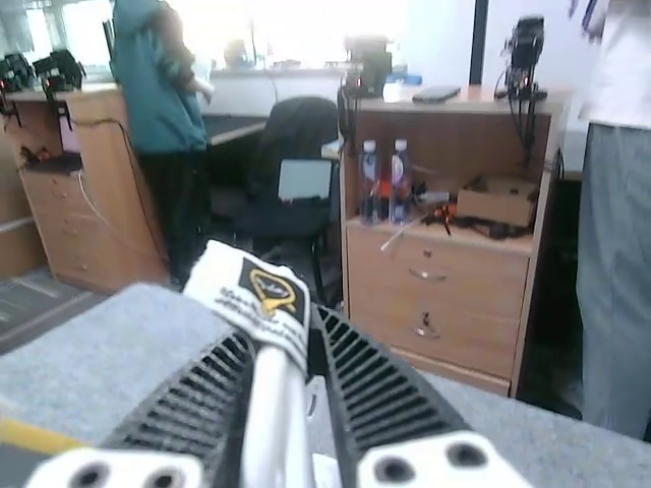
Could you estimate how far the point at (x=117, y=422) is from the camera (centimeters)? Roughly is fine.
approx. 49cm
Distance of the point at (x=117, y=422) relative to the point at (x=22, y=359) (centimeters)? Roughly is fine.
approx. 19cm
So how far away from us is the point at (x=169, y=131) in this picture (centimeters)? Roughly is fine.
approx. 164cm
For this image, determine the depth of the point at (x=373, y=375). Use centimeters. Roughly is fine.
approx. 10cm
